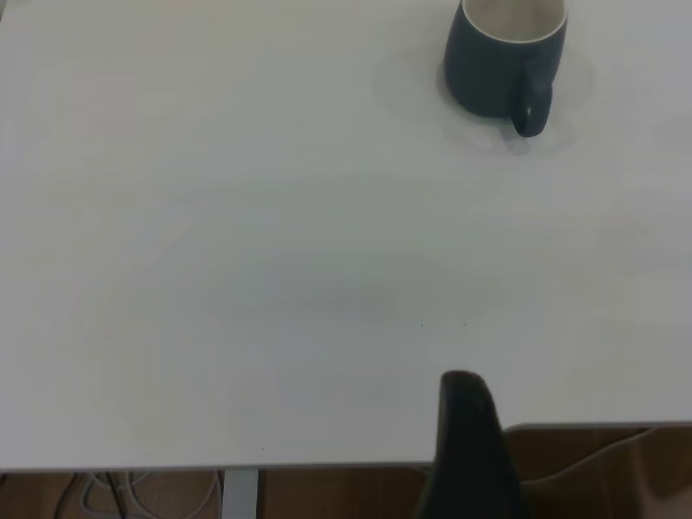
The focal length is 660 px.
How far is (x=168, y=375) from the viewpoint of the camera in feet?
1.563

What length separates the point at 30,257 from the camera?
1.706 feet

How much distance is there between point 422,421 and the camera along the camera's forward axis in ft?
0.345

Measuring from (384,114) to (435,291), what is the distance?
171 millimetres

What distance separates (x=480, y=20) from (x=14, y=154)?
400mm

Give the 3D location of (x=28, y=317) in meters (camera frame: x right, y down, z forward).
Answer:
(-0.242, 0.037, 0.499)

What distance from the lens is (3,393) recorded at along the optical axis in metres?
0.475

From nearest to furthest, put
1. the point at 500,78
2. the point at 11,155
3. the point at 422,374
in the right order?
1. the point at 422,374
2. the point at 500,78
3. the point at 11,155

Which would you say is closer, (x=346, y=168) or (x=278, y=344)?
(x=278, y=344)

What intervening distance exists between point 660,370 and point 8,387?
0.460m

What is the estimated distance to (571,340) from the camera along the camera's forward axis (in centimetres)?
47.9

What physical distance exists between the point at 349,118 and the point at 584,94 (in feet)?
0.664

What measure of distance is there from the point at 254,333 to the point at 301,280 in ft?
0.176

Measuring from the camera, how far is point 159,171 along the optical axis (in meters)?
0.551

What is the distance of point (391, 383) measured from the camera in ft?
1.538

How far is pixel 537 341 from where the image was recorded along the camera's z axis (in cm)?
47.9

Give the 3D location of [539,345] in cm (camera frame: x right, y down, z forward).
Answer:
(13.3, 5.6, 47.8)

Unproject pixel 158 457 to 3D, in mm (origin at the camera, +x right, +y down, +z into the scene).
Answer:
(-132, 129, 452)

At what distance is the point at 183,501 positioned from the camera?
3.903ft

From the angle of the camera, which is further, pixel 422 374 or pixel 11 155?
pixel 11 155

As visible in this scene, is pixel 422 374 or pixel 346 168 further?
pixel 346 168

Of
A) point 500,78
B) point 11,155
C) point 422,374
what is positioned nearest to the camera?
point 422,374

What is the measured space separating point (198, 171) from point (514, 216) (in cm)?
26.0
